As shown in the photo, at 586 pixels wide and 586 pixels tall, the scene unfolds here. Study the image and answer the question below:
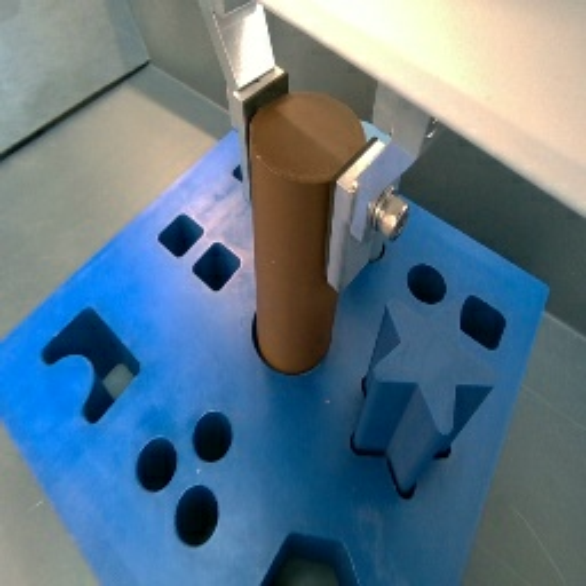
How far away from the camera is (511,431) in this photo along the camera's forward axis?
0.219 metres

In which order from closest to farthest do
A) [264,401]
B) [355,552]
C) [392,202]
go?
[392,202] < [355,552] < [264,401]

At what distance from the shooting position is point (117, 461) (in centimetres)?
16.3

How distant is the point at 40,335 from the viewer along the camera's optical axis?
0.195m

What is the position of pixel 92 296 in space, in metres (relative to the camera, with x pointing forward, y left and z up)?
(0.207, 0.113, -0.002)

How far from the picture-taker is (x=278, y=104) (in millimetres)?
130

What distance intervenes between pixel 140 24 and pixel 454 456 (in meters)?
0.460

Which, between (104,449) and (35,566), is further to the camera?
(35,566)

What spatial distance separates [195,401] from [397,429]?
9.5 cm

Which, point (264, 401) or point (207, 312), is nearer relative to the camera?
point (264, 401)

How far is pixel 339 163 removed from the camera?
116mm

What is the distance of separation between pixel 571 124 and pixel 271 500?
14.1 cm

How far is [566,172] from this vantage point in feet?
0.203

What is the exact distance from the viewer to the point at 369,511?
0.153 meters

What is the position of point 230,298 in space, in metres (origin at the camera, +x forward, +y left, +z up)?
(0.205, 0.032, -0.003)

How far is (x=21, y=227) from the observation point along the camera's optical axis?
0.995ft

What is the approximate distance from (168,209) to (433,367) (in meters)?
0.185

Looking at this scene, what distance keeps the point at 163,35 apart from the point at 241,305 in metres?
0.318

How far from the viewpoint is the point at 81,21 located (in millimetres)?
389

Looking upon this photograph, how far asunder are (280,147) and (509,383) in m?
0.149

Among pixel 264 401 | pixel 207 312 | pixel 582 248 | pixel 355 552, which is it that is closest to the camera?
pixel 355 552

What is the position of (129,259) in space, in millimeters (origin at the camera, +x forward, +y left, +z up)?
(220, 97, 15)
